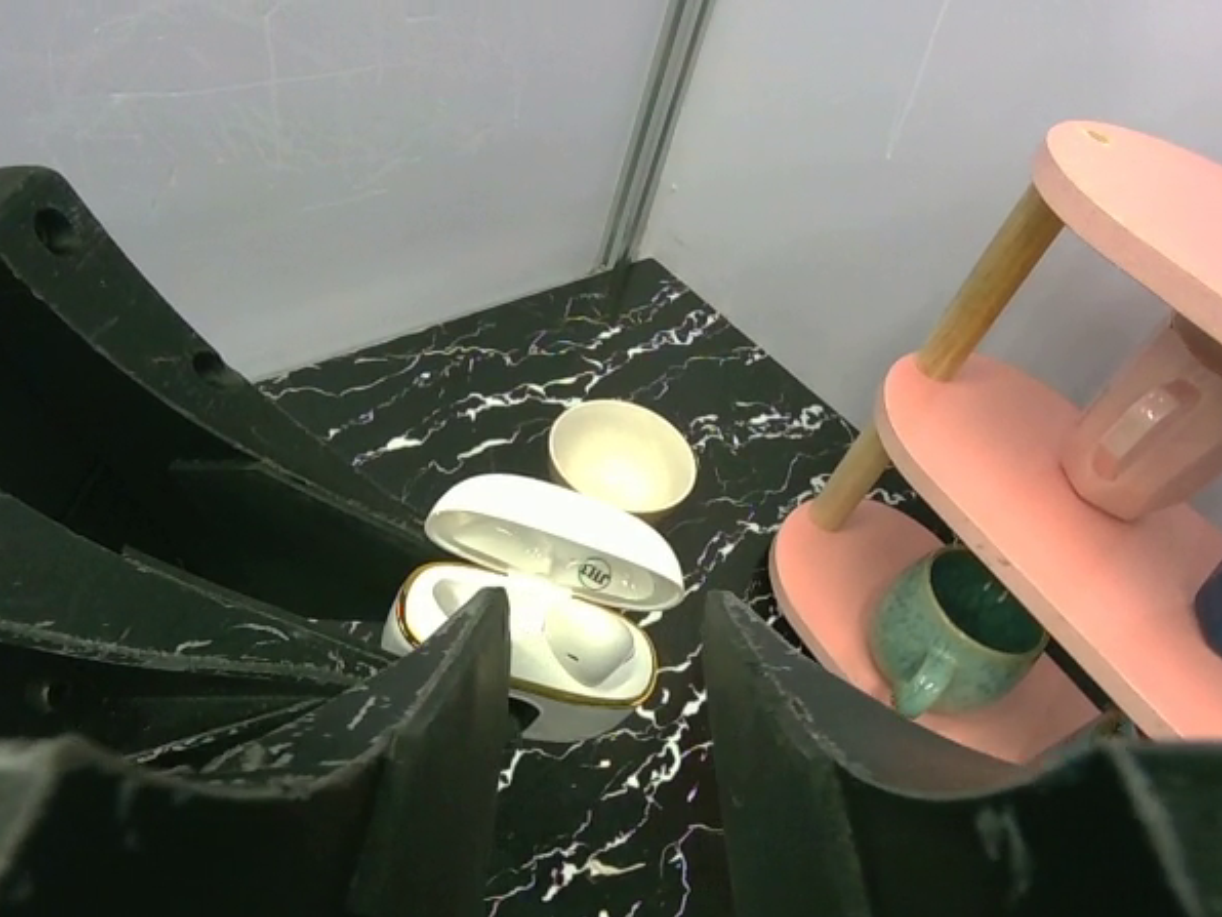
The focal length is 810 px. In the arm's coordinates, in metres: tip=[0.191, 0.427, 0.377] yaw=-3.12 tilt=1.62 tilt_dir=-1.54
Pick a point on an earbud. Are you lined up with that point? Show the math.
Earbud: pixel (589, 641)
Spot straight below the gripper: (592, 623)
Offset right in the image ~ 0.000 m
Offset up in the image ~ -0.003 m
Image right, in the arm's axes = (cos(yaw), sin(yaw)) = (cos(-3.12), sin(-3.12)) = (-1.000, -0.022)
Image up, in the arm's axes = (-sin(yaw), cos(yaw)) = (0.022, -1.000)
Move = offset right * image right + offset up * image up = 0.000 * (-1.000, -0.022) + (-0.003) * (0.022, -1.000) = (0.000, 0.003) m
New position = tip + move = (0.191, 0.427) + (0.000, 0.003) = (0.191, 0.430) m
Distance to move = sqrt(0.000**2 + 0.003**2) = 0.003 m
Lined up (within 0.02 m)? 0.003 < 0.02, so yes
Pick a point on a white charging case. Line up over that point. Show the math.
White charging case: pixel (540, 542)
Spot straight below the gripper: (592, 623)
Offset right in the image ~ -0.012 m
Offset up in the image ~ 0.011 m
Image right, in the arm's axes = (cos(yaw), sin(yaw)) = (cos(-3.12), sin(-3.12)) = (-1.000, -0.022)
Image up, in the arm's axes = (-sin(yaw), cos(yaw)) = (0.022, -1.000)
Move = offset right * image right + offset up * image up = -0.012 * (-1.000, -0.022) + 0.011 * (0.022, -1.000) = (0.012, -0.011) m
New position = tip + move = (0.191, 0.427) + (0.012, -0.011) = (0.203, 0.416) m
Distance to move = sqrt(0.012**2 + (-0.011)**2) = 0.016 m
Lined up already (within 0.02 m)? 0.016 < 0.02, so yes
